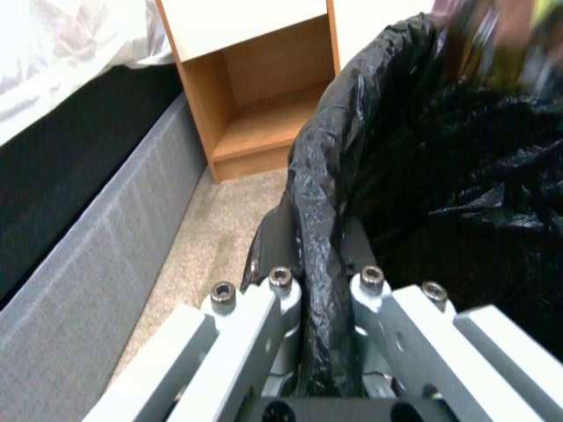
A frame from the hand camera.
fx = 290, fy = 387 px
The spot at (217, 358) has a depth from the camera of 0.068 m.
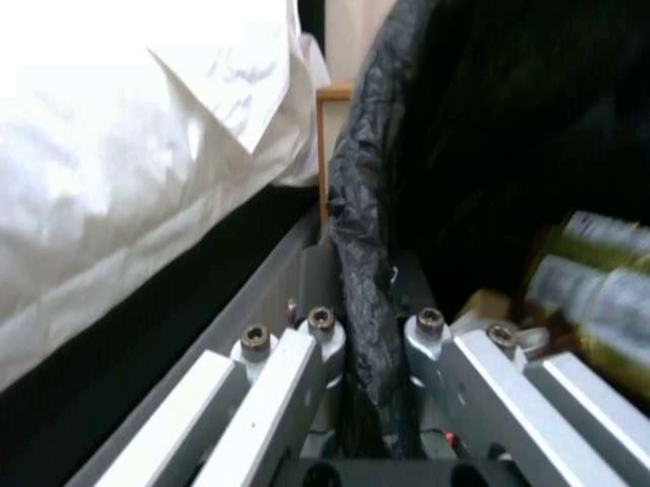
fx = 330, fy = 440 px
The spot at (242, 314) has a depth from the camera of 0.587 m.
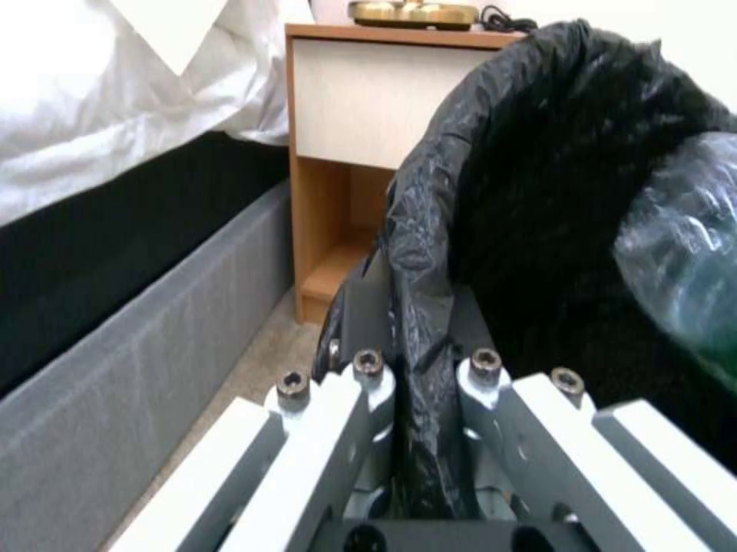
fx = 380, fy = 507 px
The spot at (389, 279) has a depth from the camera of 0.114 m.
